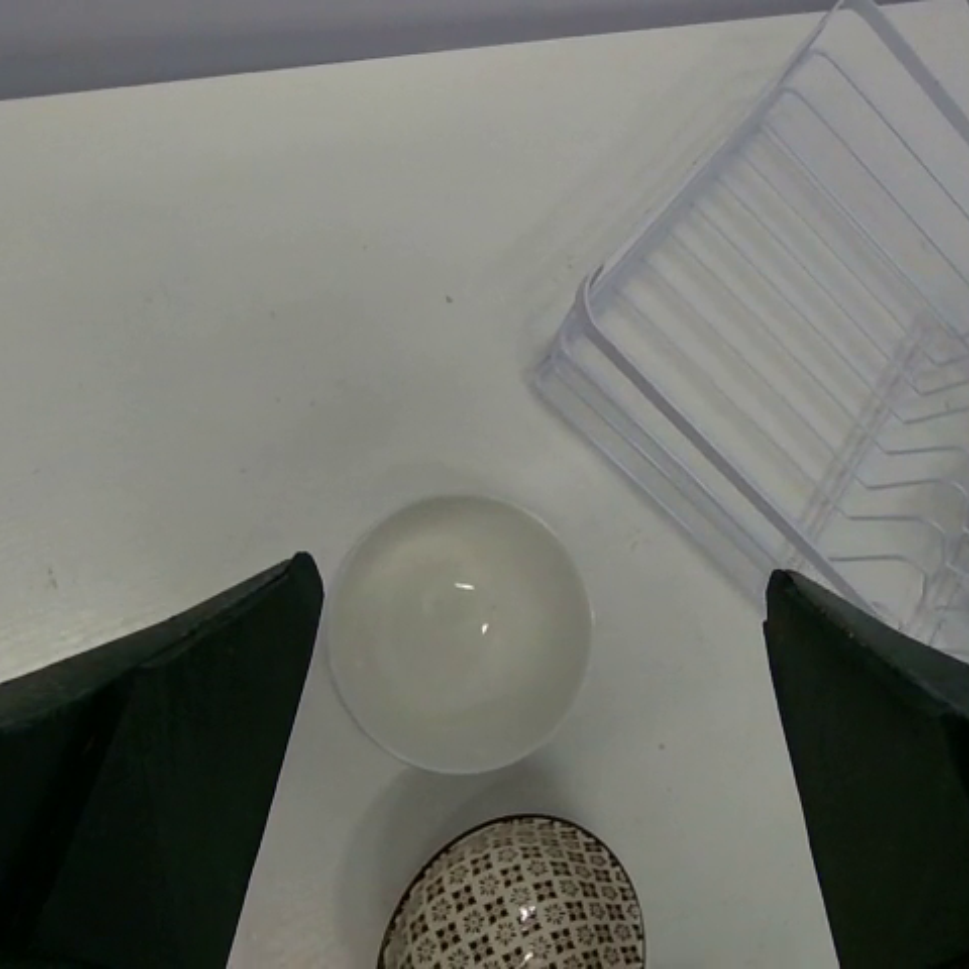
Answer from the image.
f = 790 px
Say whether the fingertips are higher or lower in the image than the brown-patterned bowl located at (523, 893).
In the image, the fingertips appear higher than the brown-patterned bowl located at (523, 893).
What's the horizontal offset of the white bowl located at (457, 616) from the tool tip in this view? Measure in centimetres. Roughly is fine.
Close to 5 cm left.
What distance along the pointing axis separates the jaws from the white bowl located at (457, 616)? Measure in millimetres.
Looks like 113 mm.
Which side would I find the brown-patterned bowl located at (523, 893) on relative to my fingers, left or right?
The brown-patterned bowl located at (523, 893)? left.
